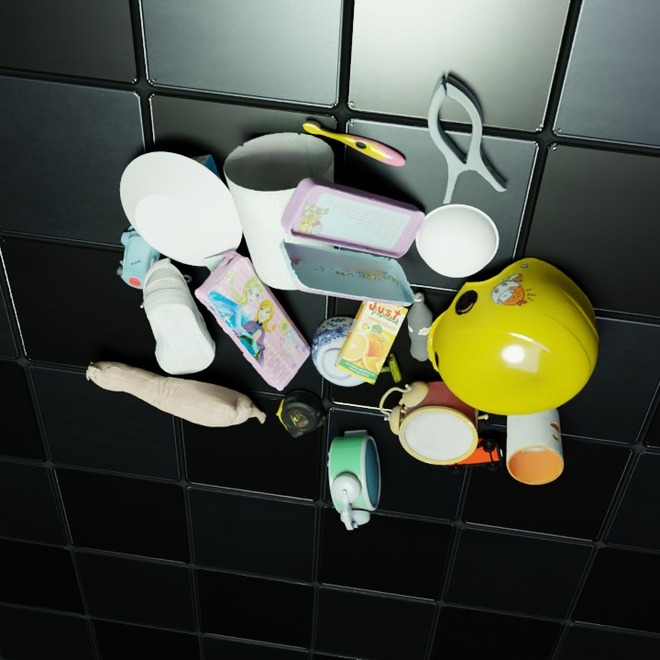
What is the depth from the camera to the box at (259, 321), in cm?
119.2
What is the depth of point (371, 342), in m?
1.165
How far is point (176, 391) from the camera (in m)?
1.294
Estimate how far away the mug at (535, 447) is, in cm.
127.3
